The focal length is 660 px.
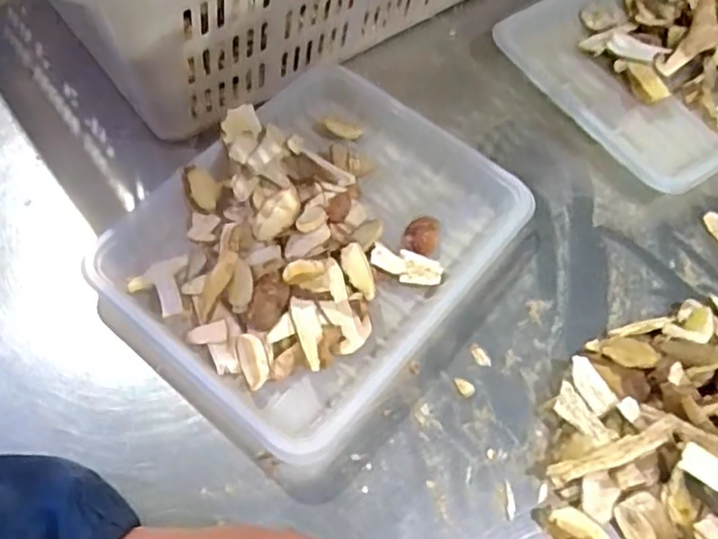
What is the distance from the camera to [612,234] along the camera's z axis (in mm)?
507

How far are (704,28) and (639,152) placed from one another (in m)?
0.121

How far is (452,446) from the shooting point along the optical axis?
16.24 inches

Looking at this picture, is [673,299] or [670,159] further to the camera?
[670,159]

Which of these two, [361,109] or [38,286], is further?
[361,109]

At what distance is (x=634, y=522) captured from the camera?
390mm

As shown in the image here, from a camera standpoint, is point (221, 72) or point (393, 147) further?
point (393, 147)

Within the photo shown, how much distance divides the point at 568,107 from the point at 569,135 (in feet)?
0.091

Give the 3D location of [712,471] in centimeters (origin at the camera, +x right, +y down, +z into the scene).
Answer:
(19.5, 11.2, 38.3)

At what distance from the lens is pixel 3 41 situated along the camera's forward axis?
1.720ft

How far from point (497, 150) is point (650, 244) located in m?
0.135

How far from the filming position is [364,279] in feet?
1.415

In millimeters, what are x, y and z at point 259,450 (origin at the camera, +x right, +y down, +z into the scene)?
(-61, 109, 393)

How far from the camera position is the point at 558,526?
386 millimetres

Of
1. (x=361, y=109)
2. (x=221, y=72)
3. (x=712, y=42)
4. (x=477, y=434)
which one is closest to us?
(x=477, y=434)

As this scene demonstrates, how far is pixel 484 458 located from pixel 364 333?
0.105 m

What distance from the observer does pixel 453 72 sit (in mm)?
579

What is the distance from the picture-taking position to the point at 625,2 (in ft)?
2.041

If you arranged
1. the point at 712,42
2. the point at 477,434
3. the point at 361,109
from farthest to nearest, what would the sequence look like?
the point at 712,42
the point at 361,109
the point at 477,434

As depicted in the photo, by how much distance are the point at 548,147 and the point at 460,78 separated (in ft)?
0.335

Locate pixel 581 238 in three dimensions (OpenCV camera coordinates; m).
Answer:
(0.163, -0.023, 0.503)

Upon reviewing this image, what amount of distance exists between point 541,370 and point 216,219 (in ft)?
0.794

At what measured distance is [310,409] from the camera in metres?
0.404
